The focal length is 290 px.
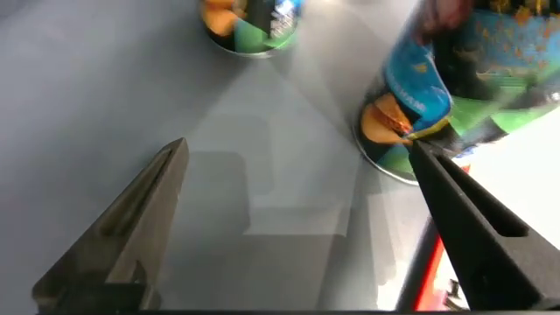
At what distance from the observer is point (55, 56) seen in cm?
17.7

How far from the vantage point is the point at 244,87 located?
171mm

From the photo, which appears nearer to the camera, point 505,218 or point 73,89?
point 505,218

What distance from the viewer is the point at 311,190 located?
147 mm

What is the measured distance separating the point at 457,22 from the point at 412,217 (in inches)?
3.62

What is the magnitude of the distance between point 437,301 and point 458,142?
0.072 meters

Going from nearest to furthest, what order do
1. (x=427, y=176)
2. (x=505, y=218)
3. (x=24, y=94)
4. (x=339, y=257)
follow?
(x=505, y=218) < (x=427, y=176) < (x=339, y=257) < (x=24, y=94)

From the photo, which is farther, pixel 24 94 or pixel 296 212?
pixel 24 94

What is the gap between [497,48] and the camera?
77 mm

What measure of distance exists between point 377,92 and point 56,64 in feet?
0.625

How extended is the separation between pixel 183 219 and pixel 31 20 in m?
0.175

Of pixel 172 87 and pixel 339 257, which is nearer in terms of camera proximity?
pixel 339 257

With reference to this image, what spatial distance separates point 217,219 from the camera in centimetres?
14.0

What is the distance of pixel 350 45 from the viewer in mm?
186

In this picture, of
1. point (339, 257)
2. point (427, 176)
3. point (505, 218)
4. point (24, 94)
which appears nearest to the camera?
point (505, 218)

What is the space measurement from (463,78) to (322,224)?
0.277 ft

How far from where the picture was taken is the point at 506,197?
15.5 centimetres

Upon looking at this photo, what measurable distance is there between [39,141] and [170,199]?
0.106m

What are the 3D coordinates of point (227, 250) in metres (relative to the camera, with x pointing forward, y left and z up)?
(0.134, 0.025, -0.041)

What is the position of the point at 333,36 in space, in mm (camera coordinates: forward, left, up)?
(189, -36, 84)

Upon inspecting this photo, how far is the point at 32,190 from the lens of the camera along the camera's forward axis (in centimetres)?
14.4

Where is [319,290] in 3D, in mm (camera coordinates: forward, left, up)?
(128, -18, -57)

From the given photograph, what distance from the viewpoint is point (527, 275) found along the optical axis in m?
0.068
